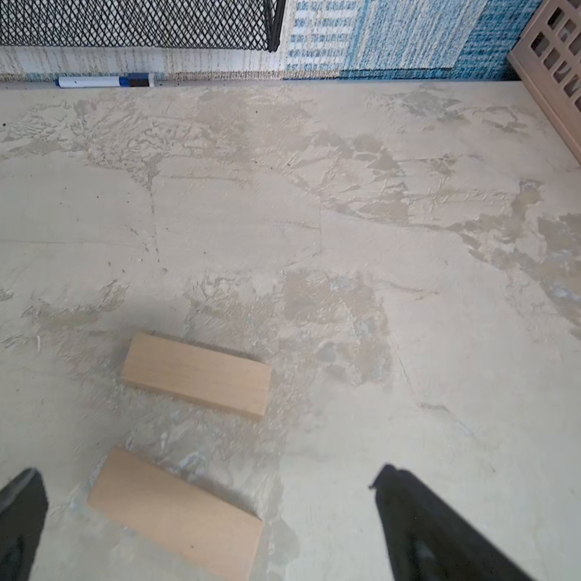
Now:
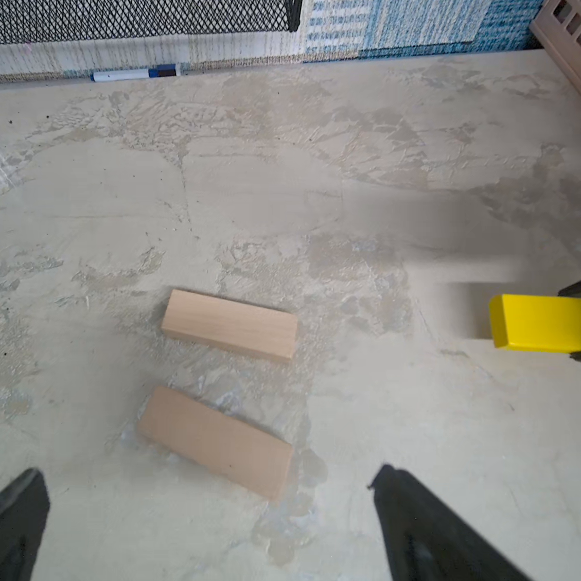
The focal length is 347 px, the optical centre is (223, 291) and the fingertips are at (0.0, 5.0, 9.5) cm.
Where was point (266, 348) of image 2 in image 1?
[236, 402]
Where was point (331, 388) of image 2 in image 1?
[306, 447]
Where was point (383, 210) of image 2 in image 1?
[362, 245]
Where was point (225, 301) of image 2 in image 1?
[193, 345]
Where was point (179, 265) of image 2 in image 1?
[144, 301]
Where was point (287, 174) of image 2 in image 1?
[264, 202]
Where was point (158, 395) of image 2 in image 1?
[115, 457]
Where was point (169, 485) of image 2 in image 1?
[123, 565]
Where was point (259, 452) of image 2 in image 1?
[225, 528]
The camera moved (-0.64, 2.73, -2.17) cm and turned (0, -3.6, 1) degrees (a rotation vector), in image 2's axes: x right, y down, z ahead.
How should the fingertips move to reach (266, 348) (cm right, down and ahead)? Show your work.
Same point in image 1: (236, 402)
Lens distortion: small
Corrected for the turn = (236, 402) rotated by (0, 3.6, -1) degrees = (260, 402)
Disparity in y = 402 − 348 = 54 px
Pixels from centre = 402 − 291 = 111 px
Depth = (focal length × move down − pixels from centre × move ahead) ÷ disparity = (347 × 2.73 − 111 × (-2.17)) ÷ 54 = (947.31 − (-240.87)) ÷ 54 = 1188.18 ÷ 54 = 22.0 cm
Right of the camera ≈ 2.7 cm
Down from the camera ≈ 3.3 cm
From the fingertips = (right, down, depth) − fingertips = (2.7, 3.3, 22.0) − (0.0, 5.0, 9.5) = (2.7, -1.7, 12.5) cm
Would the fingertips close on that exact spot? no
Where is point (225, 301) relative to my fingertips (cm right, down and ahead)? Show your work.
Same point in image 1: (193, 345)
Lens distortion: small
Corrected for the turn = (193, 345) rotated by (0, 3.6, -1) degrees = (216, 345)
Disparity in y = 345 − 301 = 44 px
Pixels from centre = 345 − 291 = 54 px
Depth = (focal length × move down − pixels from centre × move ahead) ÷ disparity = (347 × 2.73 − 54 × (-2.17)) ÷ 44 = (947.31 − (-117.18)) ÷ 44 = 1064.49 ÷ 44 = 24.2 cm
Right of the camera = (x − centre x) × depth ÷ focal length = (225 − 223) × 24.2 ÷ 347 = 0.1 cm
Down from the camera = (y − centre y) × depth ÷ focal length = (301 − 291) × 24.2 ÷ 347 = 0.7 cm
From the fingertips = (right, down, depth) − fingertips = (0.1, 0.7, 24.2) − (0.0, 5.0, 9.5) = (0.1, -4.3, 14.7) cm
Would the fingertips close on that exact spot? no
